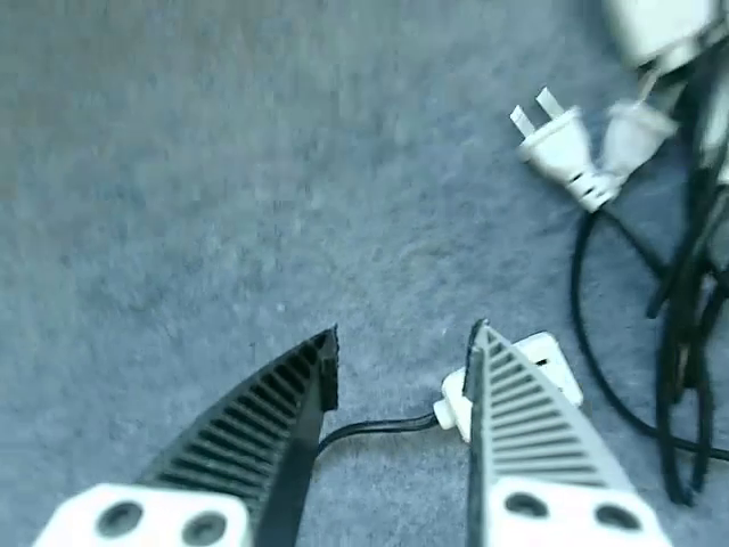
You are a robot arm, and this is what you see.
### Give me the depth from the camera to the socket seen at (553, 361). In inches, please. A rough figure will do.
8in

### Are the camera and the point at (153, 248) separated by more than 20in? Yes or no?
no

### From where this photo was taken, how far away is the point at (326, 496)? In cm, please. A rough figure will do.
24cm

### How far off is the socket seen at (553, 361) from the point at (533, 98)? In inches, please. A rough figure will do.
4in

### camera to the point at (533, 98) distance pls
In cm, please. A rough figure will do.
21cm

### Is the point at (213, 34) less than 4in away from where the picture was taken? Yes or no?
no

